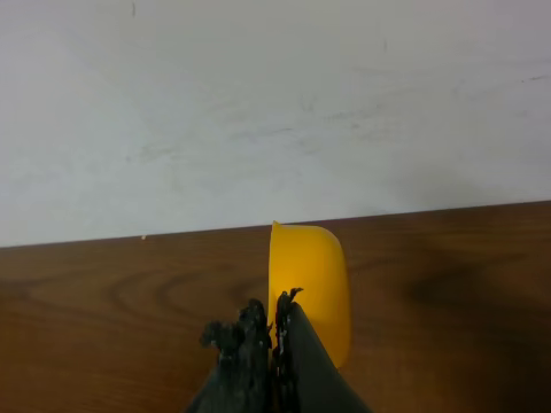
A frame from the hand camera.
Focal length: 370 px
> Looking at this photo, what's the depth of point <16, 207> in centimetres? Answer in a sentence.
The camera is 59.2cm from point <16, 207>.
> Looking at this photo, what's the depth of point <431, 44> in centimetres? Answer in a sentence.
The camera is 30.9cm from point <431, 44>.
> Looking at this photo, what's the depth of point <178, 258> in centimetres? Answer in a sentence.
The camera is 51.5cm from point <178, 258>.
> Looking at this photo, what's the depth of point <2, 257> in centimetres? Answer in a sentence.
The camera is 67.7cm from point <2, 257>.
